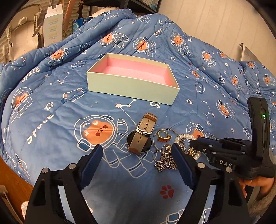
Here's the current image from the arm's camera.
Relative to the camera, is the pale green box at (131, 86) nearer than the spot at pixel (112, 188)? no
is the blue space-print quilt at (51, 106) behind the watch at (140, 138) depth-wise yes
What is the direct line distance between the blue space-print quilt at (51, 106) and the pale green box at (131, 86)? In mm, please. approx. 172 millimeters
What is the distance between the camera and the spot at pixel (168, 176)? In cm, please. approx. 13.0 centimeters
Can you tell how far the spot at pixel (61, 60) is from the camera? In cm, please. approx. 25.7 centimeters
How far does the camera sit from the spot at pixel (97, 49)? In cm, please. approx. 32.1 centimeters
